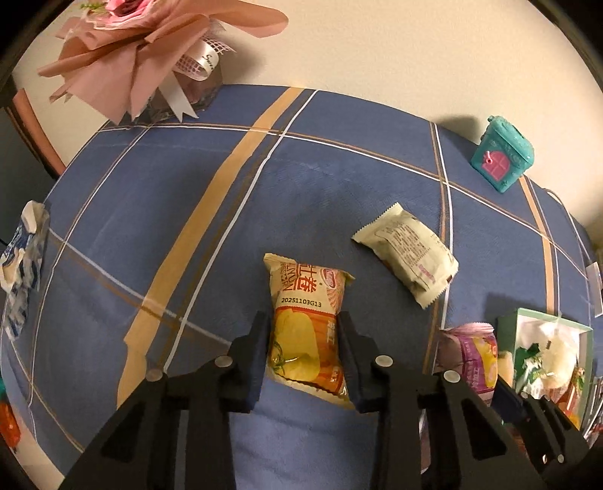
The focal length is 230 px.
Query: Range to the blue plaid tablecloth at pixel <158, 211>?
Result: 20.1 centimeters.
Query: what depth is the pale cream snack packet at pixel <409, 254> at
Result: 16.9 centimeters.
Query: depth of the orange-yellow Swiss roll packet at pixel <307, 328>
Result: 10.7 centimeters.
